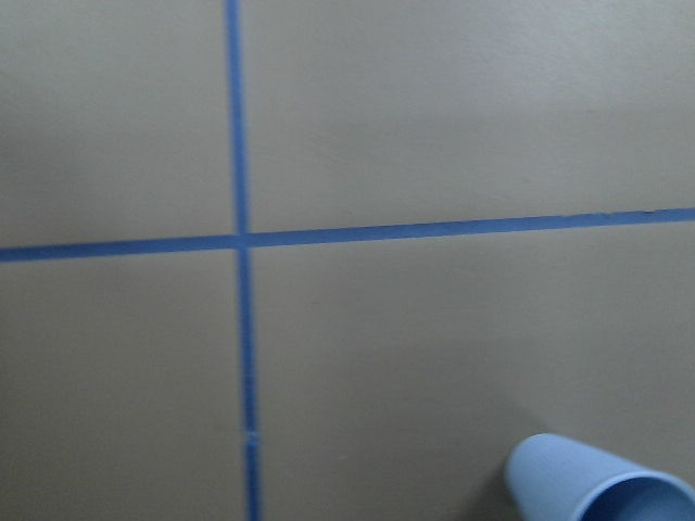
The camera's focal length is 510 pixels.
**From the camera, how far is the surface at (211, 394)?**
34.7 centimetres

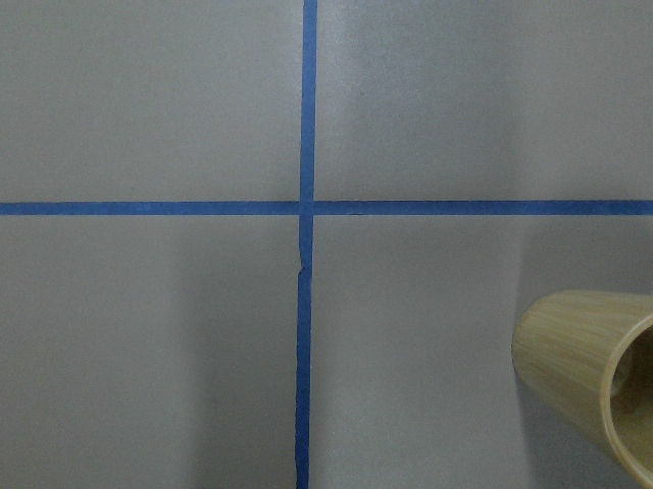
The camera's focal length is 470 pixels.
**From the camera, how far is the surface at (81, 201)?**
35.5 centimetres

